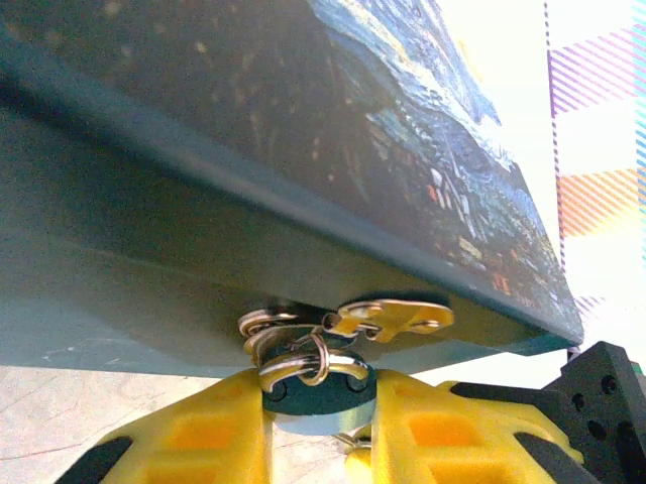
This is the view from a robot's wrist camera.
3D dist the spot at x=105, y=372 to the spot at x=626, y=153 (m)	0.63
the spot at x=568, y=168 depth estimate (m)	0.56
the spot at x=506, y=393 depth estimate (m)	0.13
